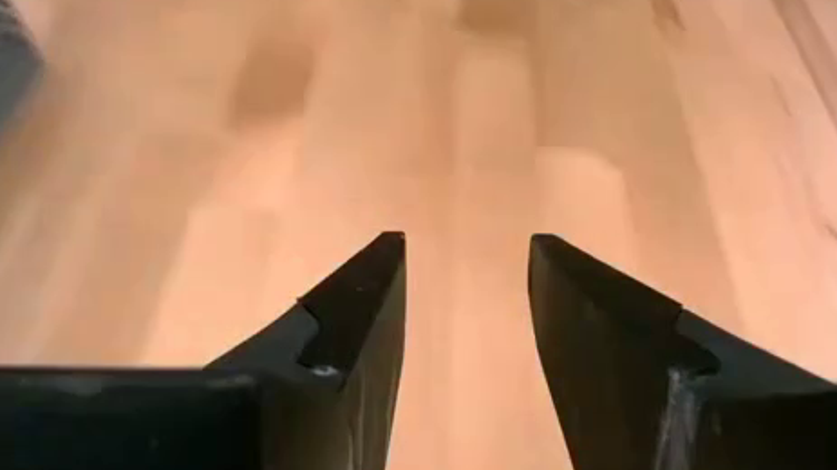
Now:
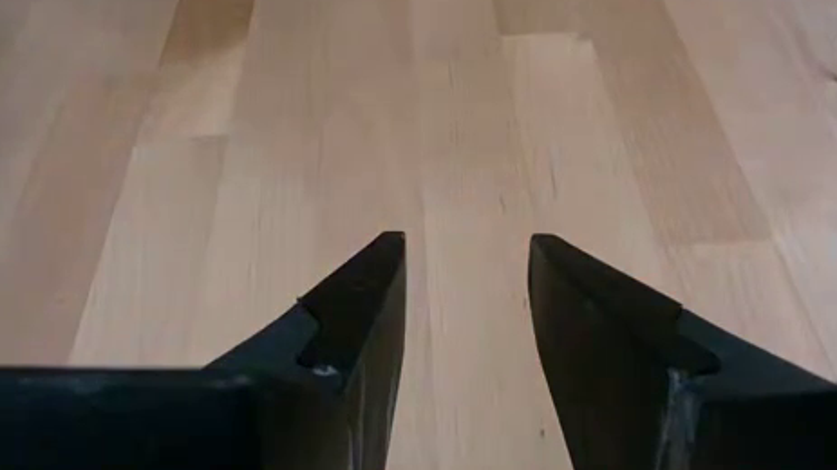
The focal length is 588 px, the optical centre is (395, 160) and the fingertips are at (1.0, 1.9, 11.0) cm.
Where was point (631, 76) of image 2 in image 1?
[654, 211]
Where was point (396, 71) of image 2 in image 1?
[438, 170]
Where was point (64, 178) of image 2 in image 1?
[126, 230]
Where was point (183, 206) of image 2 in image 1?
[234, 277]
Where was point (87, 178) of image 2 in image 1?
[147, 233]
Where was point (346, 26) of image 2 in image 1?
[395, 116]
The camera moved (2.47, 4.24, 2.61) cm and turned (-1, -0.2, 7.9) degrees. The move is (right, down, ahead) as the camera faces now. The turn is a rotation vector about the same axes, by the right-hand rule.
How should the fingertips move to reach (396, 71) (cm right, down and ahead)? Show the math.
Match in image 1: (438, 170)
Lens distortion: small
Corrected for the turn = (438, 170) rotated by (1, 0.2, -7.9) degrees = (440, 154)
Disparity in y = 154 - 71 = 83 px
Pixels from centre = 154 - 160 = -6 px
Depth = (focal length * move down - pixels from centre * move ahead) / disparity = (588 * 4.24 - (-6) * 2.61) / 83 = (2493.12 - (-15.66)) / 83 = 2508.78 / 83 = 30.2 cm
Right of the camera = (x - centre x) * depth / focal length = (396 - 395) * 30.2 / 588 = 0.1 cm
Down from the camera = (y - centre y) * depth / focal length = (71 - 160) * 30.2 / 588 = -4.6 cm
Offset = (right, down, depth) - fingertips = (0.1, -4.6, 30.2) - (1.0, 1.9, 11.0) = (-0.9, -6.5, 19.2) cm
Is that point where the fingertips would close? no
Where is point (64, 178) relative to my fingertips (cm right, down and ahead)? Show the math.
Match in image 1: (126, 230)
Lens distortion: small
Corrected for the turn = (126, 230) rotated by (1, 0.2, -7.9) degrees = (141, 256)
Disparity in y = 256 - 178 = 78 px
Pixels from centre = 256 - 160 = 96 px
Depth = (focal length * move down - pixels from centre * move ahead) / disparity = (588 * 4.24 - 96 * 2.61) / 78 = (2493.12 - 250.56) / 78 = 2242.56 / 78 = 28.8 cm
Right of the camera: about -16.5 cm
Down from the camera: about 0.9 cm
Offset = (right, down, depth) - fingertips = (-16.5, 0.9, 28.8) - (1.0, 1.9, 11.0) = (-17.5, -1.0, 17.8) cm
Is that point where the fingertips would close? no
